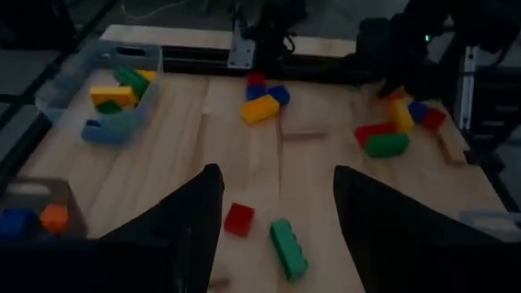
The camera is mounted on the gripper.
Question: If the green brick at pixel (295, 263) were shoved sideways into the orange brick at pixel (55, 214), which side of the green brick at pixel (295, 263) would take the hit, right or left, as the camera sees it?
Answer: Left.

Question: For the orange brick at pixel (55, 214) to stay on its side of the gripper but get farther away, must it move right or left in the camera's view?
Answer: Left.

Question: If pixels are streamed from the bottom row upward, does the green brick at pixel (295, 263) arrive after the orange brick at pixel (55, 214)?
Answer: No.

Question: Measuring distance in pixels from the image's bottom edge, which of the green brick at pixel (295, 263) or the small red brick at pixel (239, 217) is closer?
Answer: The green brick.

